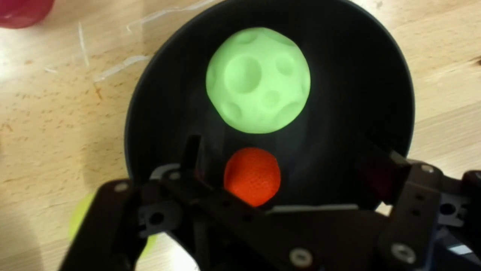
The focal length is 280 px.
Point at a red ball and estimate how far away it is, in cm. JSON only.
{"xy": [252, 177], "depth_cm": 19.1}
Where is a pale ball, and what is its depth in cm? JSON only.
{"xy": [259, 81], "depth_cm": 14.7}
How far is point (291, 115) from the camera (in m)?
0.167
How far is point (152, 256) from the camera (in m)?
0.252
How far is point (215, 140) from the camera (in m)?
0.219
